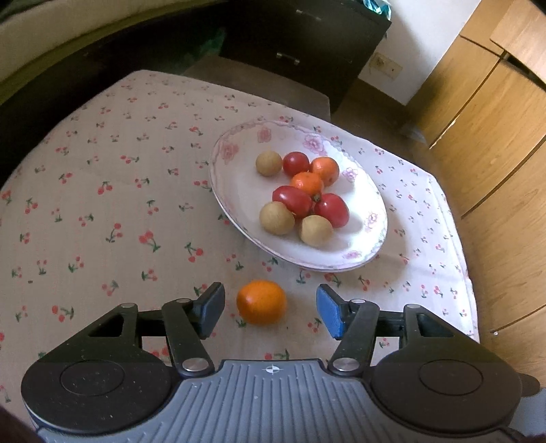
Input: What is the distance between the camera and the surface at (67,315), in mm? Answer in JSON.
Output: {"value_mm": 127}
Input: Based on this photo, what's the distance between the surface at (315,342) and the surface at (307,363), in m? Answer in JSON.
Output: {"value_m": 0.140}
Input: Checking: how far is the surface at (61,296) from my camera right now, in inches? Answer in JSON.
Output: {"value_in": 5.2}
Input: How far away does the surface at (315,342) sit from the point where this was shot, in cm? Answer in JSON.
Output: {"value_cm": 18.8}
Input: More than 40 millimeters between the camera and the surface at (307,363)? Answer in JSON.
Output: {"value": true}
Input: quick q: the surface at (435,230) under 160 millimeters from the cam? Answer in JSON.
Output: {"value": false}
